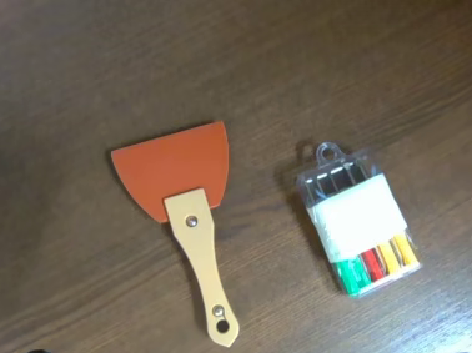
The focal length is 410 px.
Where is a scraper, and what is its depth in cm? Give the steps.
Position in the image: (171, 169)
Edges: (166, 137), (224, 346)
Size in the image = √((224 − 166)² + (346 − 137)²) = 217 px
Physical size ≈ 18.1 cm
Distance from the camera = focal length × physical size ÷ size in the image = 410 × 18.1 ÷ 217 = 34.2 cm
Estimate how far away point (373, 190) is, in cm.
33.0
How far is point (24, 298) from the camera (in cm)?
33.5
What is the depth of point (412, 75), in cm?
38.0
